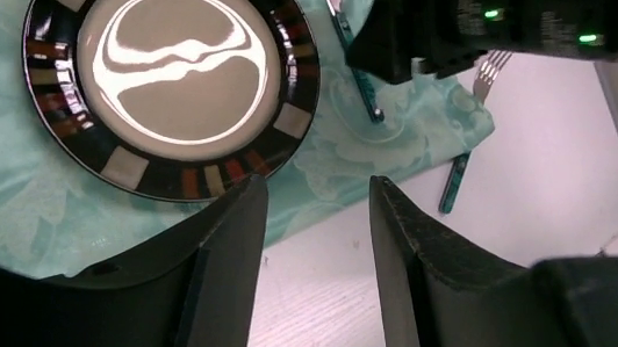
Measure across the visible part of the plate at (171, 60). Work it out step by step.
Actual size: about 22.1 cm
Edge pixels: (38, 112), (300, 9)
Size in pixels = sqrt((300 - 38)^2 + (112 - 9)^2) = 282 px
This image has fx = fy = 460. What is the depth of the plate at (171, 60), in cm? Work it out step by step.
Distance from the camera = focal length * actual size / size in pixels = 460 * 22.1 / 282 = 36.0 cm
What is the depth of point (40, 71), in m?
0.306
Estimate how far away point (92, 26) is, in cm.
33.5
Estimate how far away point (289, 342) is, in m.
0.381
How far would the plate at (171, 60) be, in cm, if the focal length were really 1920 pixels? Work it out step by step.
Distance from the camera = focal length * actual size / size in pixels = 1920 * 22.1 / 282 = 150.5 cm
